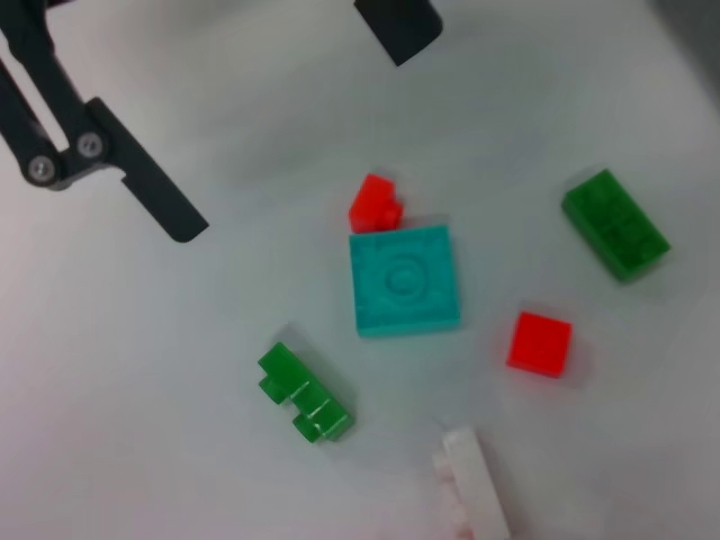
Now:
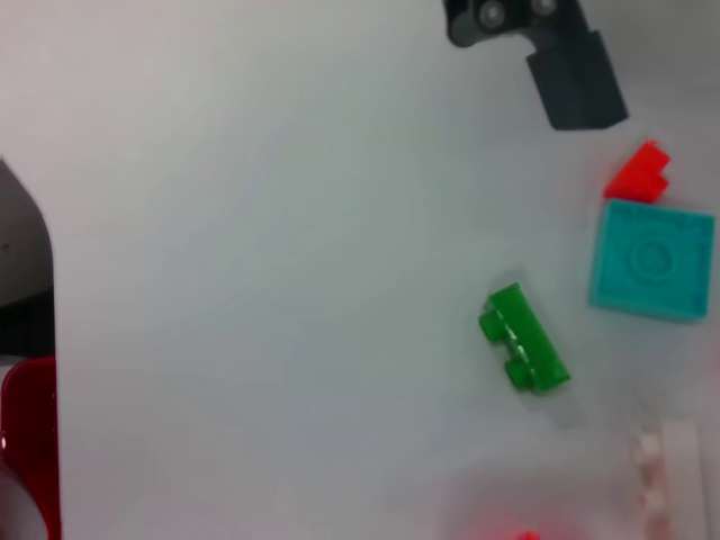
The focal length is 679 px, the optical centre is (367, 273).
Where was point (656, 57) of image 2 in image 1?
[371, 93]
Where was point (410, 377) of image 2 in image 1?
[208, 462]
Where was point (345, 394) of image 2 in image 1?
[148, 499]
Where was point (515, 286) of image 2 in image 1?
[280, 345]
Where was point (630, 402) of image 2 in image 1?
[421, 421]
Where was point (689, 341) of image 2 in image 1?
[460, 346]
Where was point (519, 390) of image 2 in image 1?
[315, 443]
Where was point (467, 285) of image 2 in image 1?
[245, 354]
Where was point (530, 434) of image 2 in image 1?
[335, 483]
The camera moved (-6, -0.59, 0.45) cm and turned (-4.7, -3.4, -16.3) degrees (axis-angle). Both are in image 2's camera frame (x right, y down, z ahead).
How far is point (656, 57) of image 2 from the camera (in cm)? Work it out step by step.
In image 1: (371, 93)
Lens distortion: small
Corrected for the turn = (371, 93) rotated by (4.7, 3.4, 16.3) degrees = (471, 46)
Parallax in x = 471 - 656 = -185 px
Pixels from centre = 471 - 367 = 104 px
Depth = (focal length × move right - pixels from centre × move ahead) / parallax = (679 × (-6) - 104 × 0.45) / (-185) = (-4074 - 46.8) / (-185) = -4120.8 / (-185) = 22.3 cm
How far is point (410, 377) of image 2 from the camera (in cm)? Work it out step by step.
In image 1: (208, 462)
Lens distortion: small
Corrected for the turn = (208, 462) rotated by (4.7, 3.4, 16.3) degrees = (214, 357)
Parallax in x = 214 - 410 = -196 px
Pixels from centre = 214 - 367 = -153 px
Depth = (focal length × move right - pixels from centre × move ahead) / parallax = (679 × (-6) - (-153) × 0.45) / (-196) = (-4074 - (-68.85)) / (-196) = -4005.15 / (-196) = 20.4 cm
